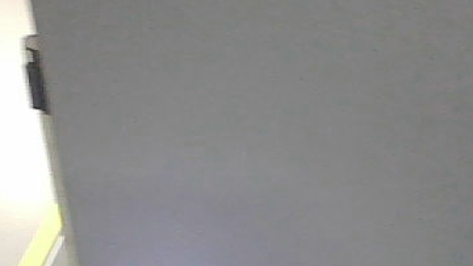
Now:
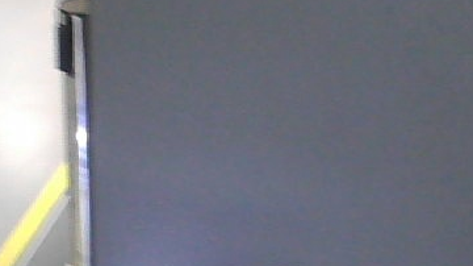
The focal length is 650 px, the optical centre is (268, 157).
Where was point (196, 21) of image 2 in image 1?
[154, 62]
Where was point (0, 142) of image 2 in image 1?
out of view
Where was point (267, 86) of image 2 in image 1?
[236, 118]
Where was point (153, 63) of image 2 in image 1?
[116, 109]
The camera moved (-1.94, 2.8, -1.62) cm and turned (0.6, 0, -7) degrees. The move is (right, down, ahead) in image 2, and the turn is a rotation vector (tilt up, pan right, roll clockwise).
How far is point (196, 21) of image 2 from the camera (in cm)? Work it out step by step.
Match in image 1: (154, 62)
Lens distortion: small
With the camera's turn undone = (154, 62) rotated by (-0.6, 0, 7) degrees = (166, 56)
Shift in y = 56 - 21 = 35 px
Pixels from centre = 56 - 157 = -101 px
Depth = (focal length * move down - pixels from centre * move ahead) / shift = (650 * 2.8 - (-101) * (-1.62)) / 35 = (1820 - 163.62) / 35 = 1656.38 / 35 = 47.3 cm
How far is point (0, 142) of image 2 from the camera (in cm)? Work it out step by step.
Match in image 1: out of view, so can't triangulate
Depth: about 215.5 cm
